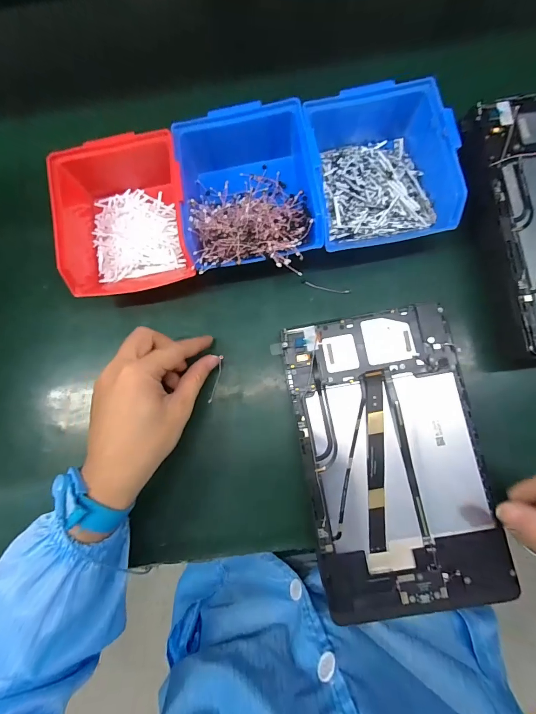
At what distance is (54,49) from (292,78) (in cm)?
39.9

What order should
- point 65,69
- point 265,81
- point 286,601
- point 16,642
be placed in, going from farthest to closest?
point 265,81 → point 65,69 → point 286,601 → point 16,642

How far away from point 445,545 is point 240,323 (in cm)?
26.5

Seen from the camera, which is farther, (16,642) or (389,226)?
(389,226)

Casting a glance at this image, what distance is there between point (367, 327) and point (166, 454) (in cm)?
20.6

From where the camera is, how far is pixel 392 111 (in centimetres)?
34.0

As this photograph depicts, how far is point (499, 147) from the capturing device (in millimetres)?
312

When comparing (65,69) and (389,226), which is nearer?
(389,226)

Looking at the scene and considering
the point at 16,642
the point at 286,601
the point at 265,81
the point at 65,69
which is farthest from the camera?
the point at 265,81

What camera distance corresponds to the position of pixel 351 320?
315mm

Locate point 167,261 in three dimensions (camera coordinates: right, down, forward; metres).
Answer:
(-0.103, -0.098, 0.351)

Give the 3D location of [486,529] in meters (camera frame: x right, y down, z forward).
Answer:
(0.179, 0.141, 0.280)

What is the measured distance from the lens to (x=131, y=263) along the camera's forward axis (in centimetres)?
34.7

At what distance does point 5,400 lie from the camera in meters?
0.53

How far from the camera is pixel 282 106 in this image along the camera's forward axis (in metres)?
0.31

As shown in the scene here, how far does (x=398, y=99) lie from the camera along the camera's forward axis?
0.33m

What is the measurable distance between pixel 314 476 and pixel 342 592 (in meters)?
0.09

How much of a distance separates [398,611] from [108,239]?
1.428 feet

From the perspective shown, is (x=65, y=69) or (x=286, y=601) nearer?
(x=286, y=601)

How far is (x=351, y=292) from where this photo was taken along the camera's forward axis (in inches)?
13.51

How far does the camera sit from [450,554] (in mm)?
278

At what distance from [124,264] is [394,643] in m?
0.45

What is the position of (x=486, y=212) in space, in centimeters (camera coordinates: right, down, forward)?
(20.0, -13.2, 31.2)
